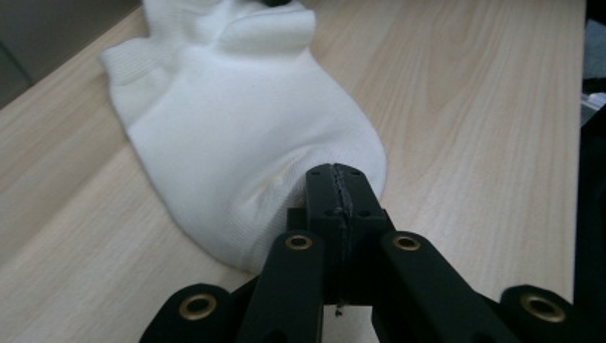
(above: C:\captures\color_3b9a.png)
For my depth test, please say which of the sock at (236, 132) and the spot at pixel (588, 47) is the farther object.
The spot at pixel (588, 47).
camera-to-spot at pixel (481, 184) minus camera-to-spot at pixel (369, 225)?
5.8cm.
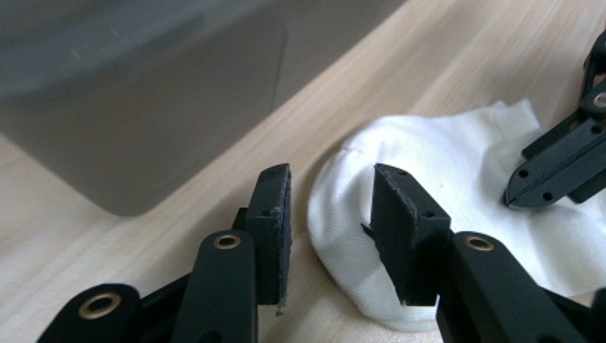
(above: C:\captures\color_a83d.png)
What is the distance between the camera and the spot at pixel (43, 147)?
6.3cm.
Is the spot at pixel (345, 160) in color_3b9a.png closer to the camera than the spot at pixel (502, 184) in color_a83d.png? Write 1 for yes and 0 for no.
1
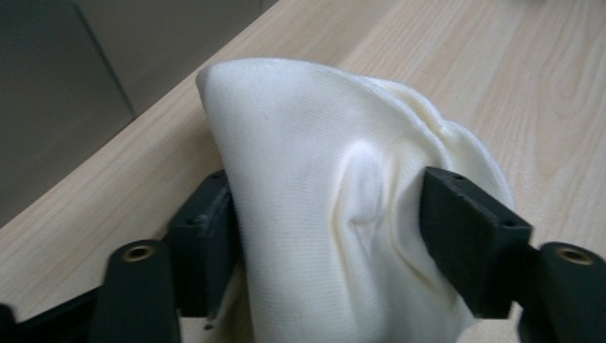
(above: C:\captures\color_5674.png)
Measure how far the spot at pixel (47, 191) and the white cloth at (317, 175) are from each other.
8.9cm.
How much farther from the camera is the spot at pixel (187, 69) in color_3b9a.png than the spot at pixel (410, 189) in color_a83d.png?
5.0cm.
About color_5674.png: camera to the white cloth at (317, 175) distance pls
8.8cm.
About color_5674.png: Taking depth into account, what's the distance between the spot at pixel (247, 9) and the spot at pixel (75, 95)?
7.9cm.
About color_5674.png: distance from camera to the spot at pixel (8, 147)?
8.2cm.
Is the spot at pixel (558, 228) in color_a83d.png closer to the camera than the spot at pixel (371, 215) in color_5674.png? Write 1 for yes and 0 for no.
0
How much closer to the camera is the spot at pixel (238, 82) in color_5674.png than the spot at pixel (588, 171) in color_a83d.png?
2.6cm.
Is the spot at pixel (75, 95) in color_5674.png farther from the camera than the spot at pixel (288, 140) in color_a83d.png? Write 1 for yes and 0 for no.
0
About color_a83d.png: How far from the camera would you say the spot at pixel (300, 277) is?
11.4cm.
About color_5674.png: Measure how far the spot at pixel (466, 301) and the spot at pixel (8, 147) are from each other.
12.0cm.
